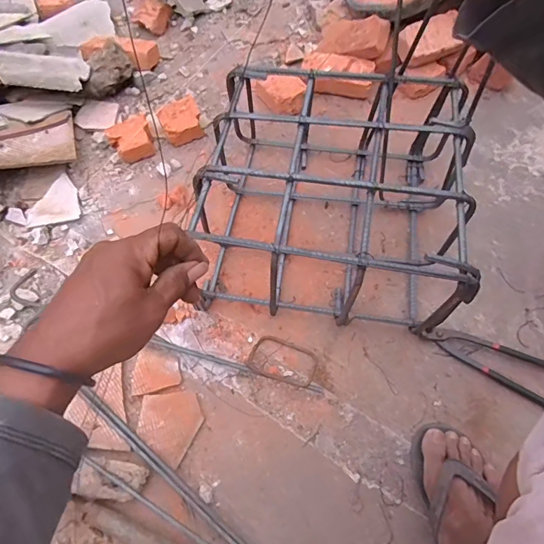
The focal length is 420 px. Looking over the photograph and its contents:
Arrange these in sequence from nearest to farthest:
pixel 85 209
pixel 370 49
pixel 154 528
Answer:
1. pixel 154 528
2. pixel 85 209
3. pixel 370 49

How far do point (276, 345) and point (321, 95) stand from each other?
582 mm

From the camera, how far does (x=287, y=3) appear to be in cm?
107.4

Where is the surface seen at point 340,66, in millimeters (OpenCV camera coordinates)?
(150, -449, 924)

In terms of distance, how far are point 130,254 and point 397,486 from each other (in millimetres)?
526

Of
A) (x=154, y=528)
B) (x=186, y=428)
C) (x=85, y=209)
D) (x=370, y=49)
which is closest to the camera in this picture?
(x=154, y=528)

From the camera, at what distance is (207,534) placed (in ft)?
1.90

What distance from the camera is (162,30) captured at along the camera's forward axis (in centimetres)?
103.2

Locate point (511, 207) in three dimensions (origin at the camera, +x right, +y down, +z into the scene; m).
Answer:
(0.456, -0.122, 0.807)

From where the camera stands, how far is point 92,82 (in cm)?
89.1

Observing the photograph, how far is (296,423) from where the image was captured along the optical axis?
2.128ft

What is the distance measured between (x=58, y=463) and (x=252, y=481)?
1.423ft

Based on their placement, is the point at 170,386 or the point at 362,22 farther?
the point at 362,22

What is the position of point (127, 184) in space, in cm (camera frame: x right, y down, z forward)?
(-28.9, -17.5, 84.6)

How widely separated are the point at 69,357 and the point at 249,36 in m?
1.01

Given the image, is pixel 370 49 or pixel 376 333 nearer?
pixel 376 333

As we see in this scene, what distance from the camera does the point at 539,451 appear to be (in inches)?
11.04

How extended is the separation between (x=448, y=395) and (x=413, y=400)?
0.06m

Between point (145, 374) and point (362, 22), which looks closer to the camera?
point (145, 374)

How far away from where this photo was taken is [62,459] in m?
0.24

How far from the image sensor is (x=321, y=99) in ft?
3.09

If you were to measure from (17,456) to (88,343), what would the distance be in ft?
0.22

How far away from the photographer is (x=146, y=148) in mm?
853
